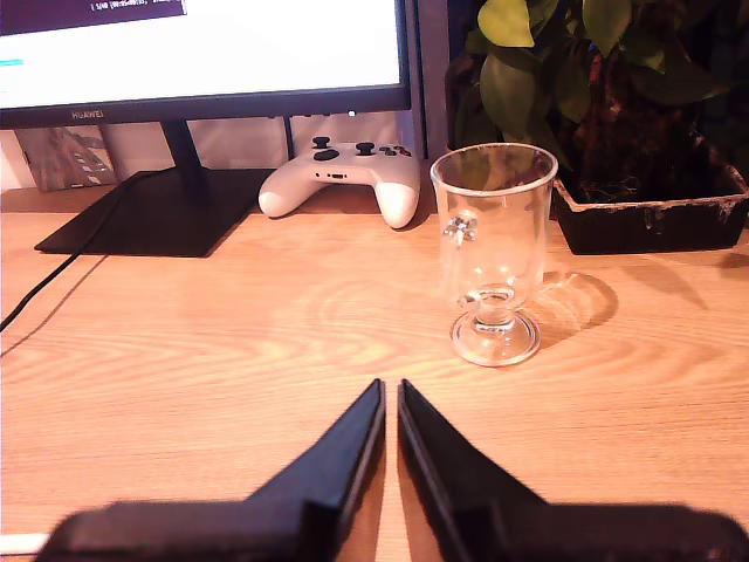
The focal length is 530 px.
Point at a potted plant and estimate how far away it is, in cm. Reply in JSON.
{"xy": [599, 82], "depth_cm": 39.8}
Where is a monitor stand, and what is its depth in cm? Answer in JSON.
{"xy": [178, 211], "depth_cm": 54.0}
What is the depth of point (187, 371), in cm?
34.0
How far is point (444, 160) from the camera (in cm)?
27.0
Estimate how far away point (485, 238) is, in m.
0.258
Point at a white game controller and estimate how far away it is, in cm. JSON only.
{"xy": [389, 169], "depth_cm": 46.6}
